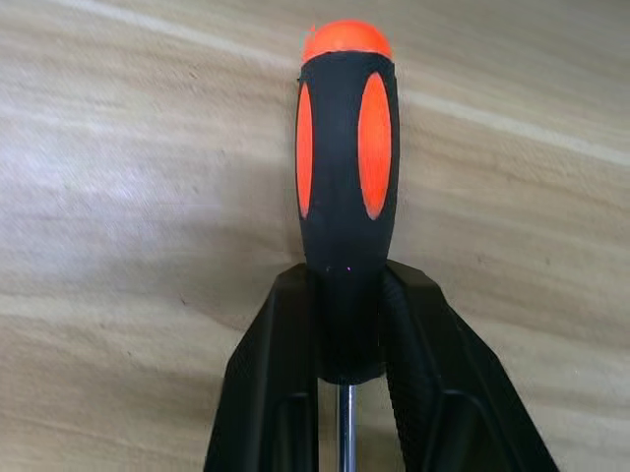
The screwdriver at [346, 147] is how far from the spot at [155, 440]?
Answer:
3.4 in.
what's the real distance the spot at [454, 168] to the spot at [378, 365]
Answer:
2.6 in.
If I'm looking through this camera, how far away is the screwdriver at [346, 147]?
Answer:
3.3 in.
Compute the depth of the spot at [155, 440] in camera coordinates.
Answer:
3.8 in.
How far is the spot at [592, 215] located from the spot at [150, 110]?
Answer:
5.6 in.
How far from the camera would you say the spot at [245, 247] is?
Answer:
4.1 in.
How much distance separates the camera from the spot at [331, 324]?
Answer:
3.5 in.
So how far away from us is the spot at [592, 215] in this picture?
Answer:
5.1 in.
